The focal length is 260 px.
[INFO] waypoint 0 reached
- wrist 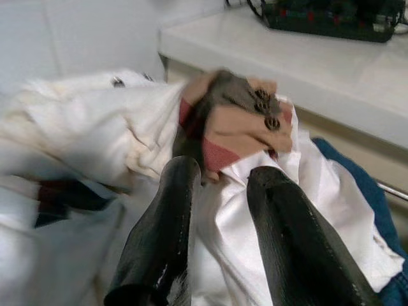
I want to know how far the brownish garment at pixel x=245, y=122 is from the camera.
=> I'd say 15.9 centimeters.
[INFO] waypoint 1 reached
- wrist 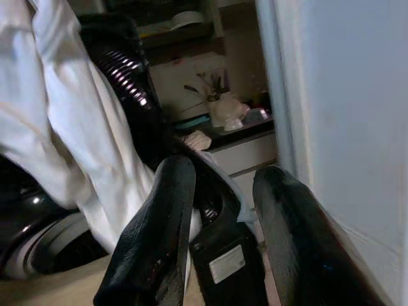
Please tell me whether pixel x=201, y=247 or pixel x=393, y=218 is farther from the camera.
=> My answer is pixel x=201, y=247.
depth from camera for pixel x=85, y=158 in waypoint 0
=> 18.3 centimeters, roughly.
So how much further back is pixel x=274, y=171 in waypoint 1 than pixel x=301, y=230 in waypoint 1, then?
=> 3.0 centimeters behind.
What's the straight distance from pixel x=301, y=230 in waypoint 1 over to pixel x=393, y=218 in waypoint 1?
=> Best guess: 26.5 centimeters.
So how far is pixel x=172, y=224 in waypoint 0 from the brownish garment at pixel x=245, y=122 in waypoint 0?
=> Around 10.8 centimeters, point to point.
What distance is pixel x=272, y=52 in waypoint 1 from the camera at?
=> 33.9 centimeters from the camera.
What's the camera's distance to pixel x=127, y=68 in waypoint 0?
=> Maybe 33.5 centimeters.
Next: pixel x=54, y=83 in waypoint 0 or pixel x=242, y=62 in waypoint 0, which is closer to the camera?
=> Pixel x=54, y=83 in waypoint 0 is closer.
